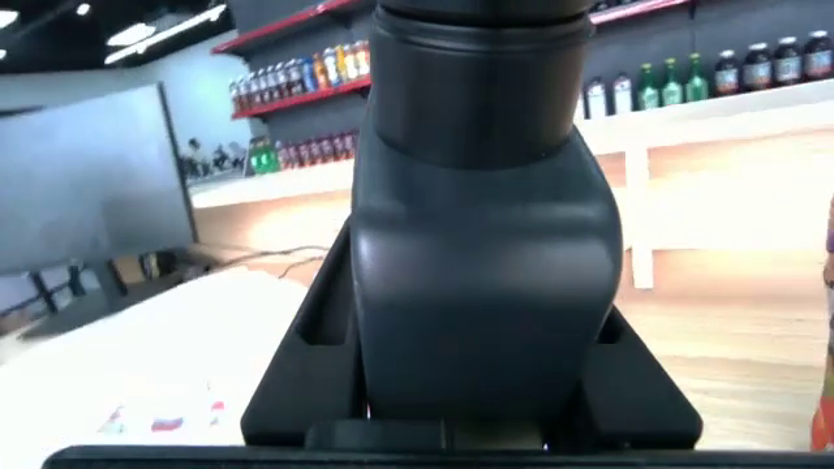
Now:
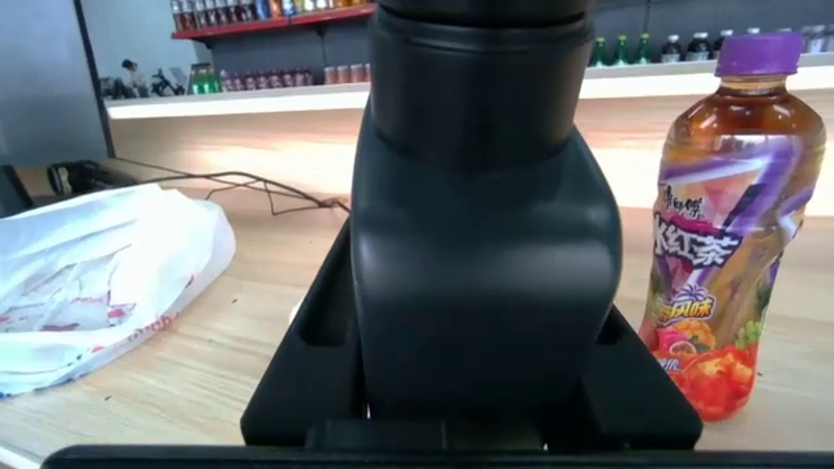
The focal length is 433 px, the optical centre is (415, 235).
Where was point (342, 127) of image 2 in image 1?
hidden
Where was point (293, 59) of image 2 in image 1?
[341, 123]
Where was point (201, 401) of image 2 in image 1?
out of view
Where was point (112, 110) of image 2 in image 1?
[195, 198]
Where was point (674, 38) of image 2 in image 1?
[728, 54]
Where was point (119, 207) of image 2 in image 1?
[211, 295]
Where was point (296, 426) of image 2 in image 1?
on the gripper
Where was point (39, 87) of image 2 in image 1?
[135, 187]
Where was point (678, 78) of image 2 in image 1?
[788, 112]
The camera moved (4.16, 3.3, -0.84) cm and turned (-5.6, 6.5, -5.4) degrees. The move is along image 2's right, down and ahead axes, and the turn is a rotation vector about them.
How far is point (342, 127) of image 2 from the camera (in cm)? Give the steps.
Same point in image 1: hidden, so can't triangulate
Depth: about 67.3 cm
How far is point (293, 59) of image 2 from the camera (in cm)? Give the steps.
Same point in image 1: (341, 123)
Lens distortion: small
Corrected for the turn = (341, 123) rotated by (5.6, -6.5, 5.4) degrees = (300, 64)
Disparity in x = 300 - 293 = 7 px, too small to triangulate
Depth: about 219.5 cm
